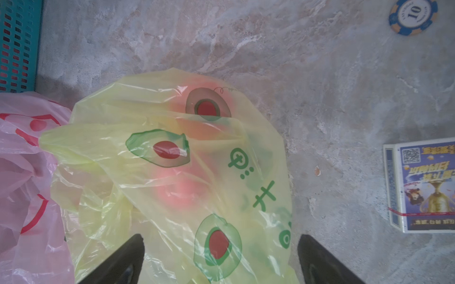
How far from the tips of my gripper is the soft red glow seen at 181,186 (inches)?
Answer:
approximately 1.9 in
